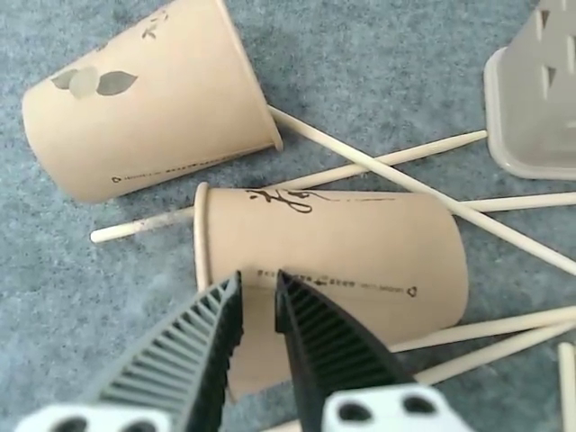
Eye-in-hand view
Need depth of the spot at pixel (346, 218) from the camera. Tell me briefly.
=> The distance from the camera to the spot at pixel (346, 218) is 0.14 metres.
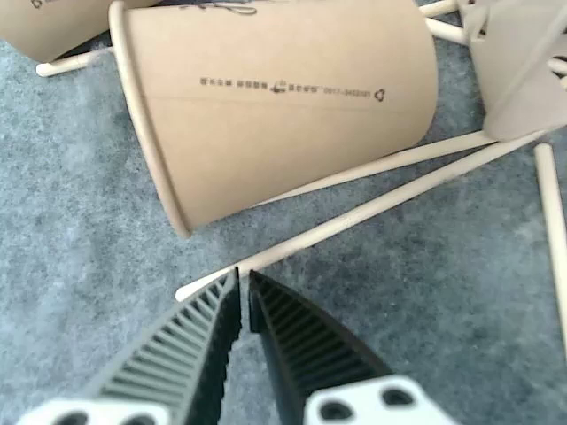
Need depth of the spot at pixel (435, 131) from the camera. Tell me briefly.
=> The distance from the camera to the spot at pixel (435, 131) is 0.16 metres.
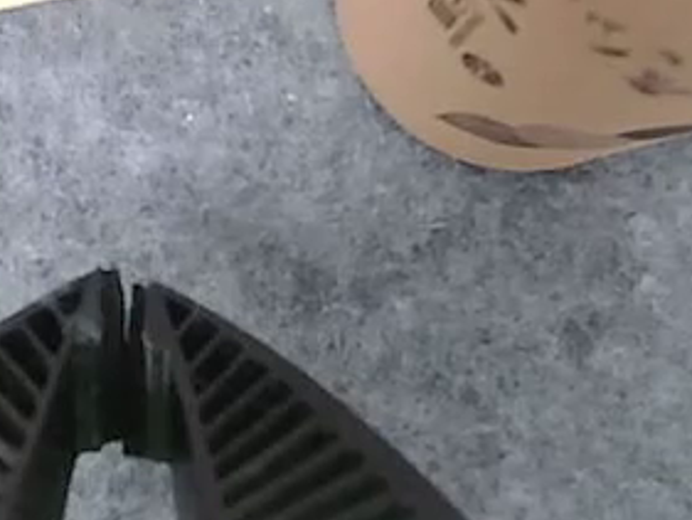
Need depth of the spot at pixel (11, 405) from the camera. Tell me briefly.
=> The distance from the camera to the spot at pixel (11, 405) is 0.11 metres.
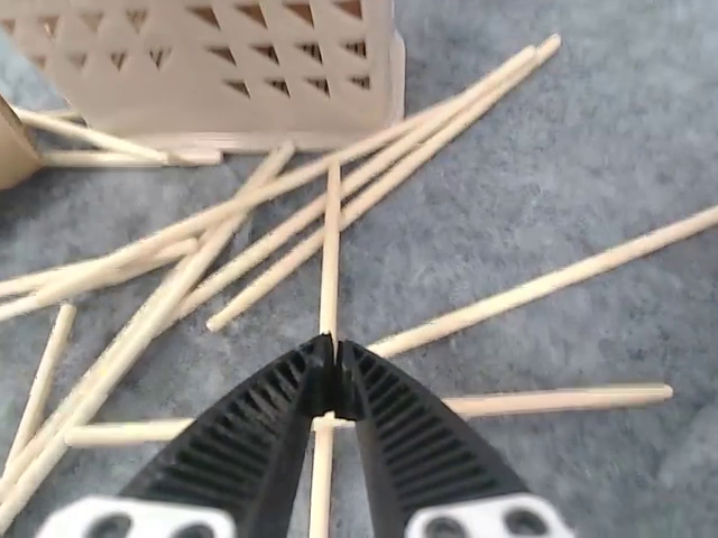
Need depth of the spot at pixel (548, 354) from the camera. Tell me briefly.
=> The distance from the camera to the spot at pixel (548, 354) is 0.17 metres.
